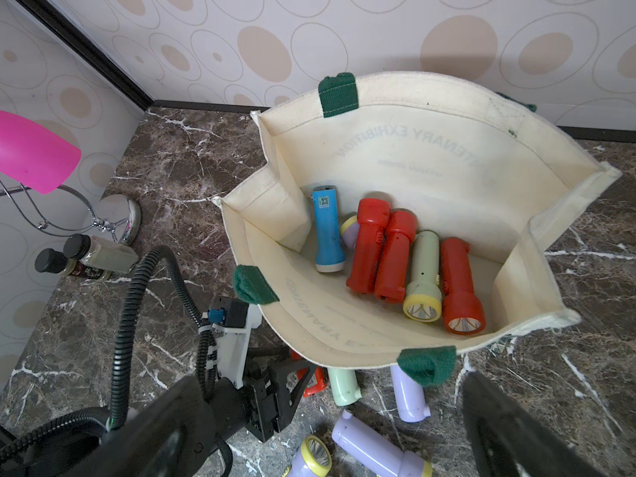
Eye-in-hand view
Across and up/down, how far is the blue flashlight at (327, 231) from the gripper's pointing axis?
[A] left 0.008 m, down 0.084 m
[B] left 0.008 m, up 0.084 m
A
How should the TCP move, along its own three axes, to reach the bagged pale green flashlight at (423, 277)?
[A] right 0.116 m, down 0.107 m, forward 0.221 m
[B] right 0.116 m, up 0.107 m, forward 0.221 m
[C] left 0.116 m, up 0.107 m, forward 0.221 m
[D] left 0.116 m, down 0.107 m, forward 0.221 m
A
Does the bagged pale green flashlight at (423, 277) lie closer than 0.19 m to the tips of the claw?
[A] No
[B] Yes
A
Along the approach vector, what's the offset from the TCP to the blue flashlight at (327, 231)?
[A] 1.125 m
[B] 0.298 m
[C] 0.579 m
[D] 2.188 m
B
